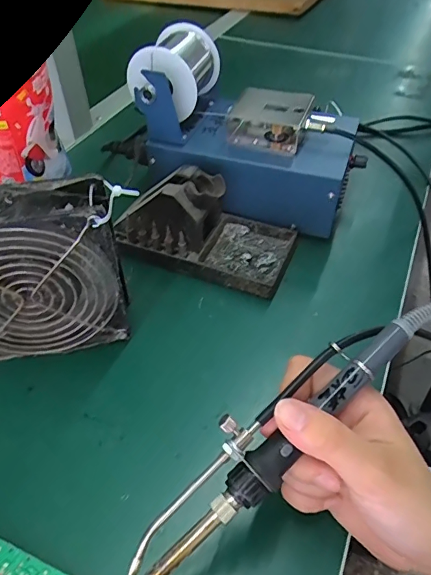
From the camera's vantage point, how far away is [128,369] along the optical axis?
0.328m

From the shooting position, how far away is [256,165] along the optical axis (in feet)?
1.289

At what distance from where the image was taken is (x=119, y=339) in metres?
0.341

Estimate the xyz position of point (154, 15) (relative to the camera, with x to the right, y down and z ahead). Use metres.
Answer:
(-0.134, -0.596, 1.002)

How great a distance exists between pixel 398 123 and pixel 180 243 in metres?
0.360

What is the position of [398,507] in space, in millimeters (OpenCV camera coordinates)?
(83, 99, 206)

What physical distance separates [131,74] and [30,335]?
235 mm

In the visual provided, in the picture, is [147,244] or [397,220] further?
[397,220]

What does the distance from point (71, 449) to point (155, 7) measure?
1000 millimetres

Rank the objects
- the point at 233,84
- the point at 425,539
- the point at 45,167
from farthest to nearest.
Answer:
the point at 233,84 > the point at 45,167 > the point at 425,539

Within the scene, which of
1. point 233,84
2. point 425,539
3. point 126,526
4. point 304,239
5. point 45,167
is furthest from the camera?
point 233,84

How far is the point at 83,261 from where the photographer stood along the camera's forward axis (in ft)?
0.935

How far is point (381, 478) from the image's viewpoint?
20.7 cm

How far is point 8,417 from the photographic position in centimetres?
30.1

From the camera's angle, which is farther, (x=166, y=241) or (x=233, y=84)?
(x=233, y=84)

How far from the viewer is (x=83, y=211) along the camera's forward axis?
0.860 feet

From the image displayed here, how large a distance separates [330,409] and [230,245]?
0.220 m

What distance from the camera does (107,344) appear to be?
0.341m

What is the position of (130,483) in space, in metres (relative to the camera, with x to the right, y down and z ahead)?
(-0.051, 0.118, 0.276)

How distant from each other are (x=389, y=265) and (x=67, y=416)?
0.305m

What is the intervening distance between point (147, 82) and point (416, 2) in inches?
43.17

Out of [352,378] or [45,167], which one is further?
[45,167]

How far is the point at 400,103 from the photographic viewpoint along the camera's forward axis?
683mm
